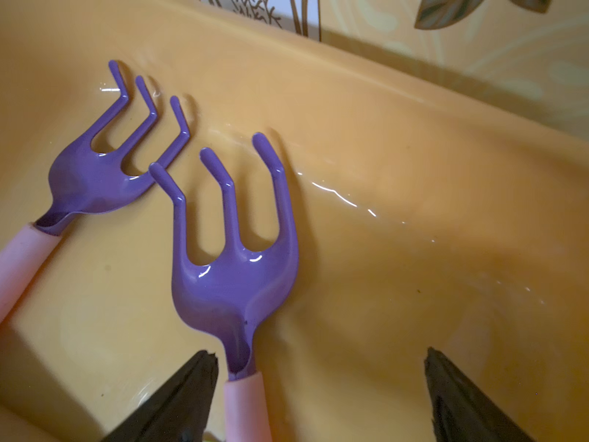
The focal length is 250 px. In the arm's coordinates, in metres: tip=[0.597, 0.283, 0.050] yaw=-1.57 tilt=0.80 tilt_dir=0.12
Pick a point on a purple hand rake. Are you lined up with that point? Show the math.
Purple hand rake: pixel (236, 284)
Where the gripper would land if lowered straight down: (320, 350)
Gap right in the picture ≈ -0.047 m
Gap up in the picture ≈ 0.031 m
Picture right, in the arm's axes = (cos(yaw), sin(yaw)) = (cos(-1.57), sin(-1.57)) = (0.001, -1.000)
Picture up, in the arm's axes = (-sin(yaw), cos(yaw)) = (1.000, 0.001)
Move = gap right × picture right + gap up × picture up = -0.047 × (0.001, -1.000) + 0.031 × (1.000, 0.001) = (0.031, 0.047) m
New position = tip + move = (0.597, 0.283) + (0.031, 0.047) = (0.628, 0.330) m
Distance to move = √(0.031² + 0.047²) = 0.056 m
Lined up (within 0.02 m)? 0.056 ≥ 0.02, so no
